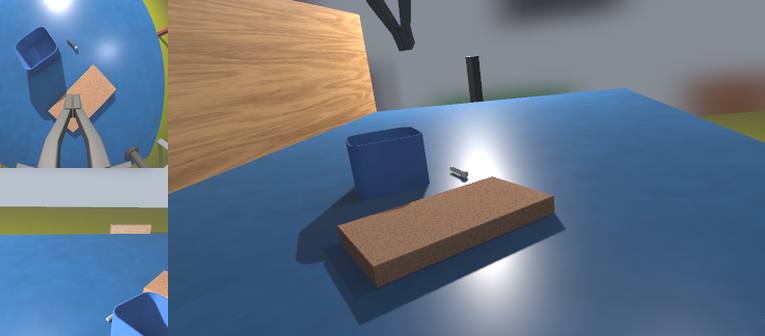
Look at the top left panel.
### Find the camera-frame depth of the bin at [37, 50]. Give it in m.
0.31 m.

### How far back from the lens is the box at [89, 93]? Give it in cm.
32 cm.

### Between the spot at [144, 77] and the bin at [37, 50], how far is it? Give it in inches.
19 in.

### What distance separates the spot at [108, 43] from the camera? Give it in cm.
35 cm.

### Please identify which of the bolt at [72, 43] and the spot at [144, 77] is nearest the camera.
The bolt at [72, 43].

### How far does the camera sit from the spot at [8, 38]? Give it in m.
0.29 m.

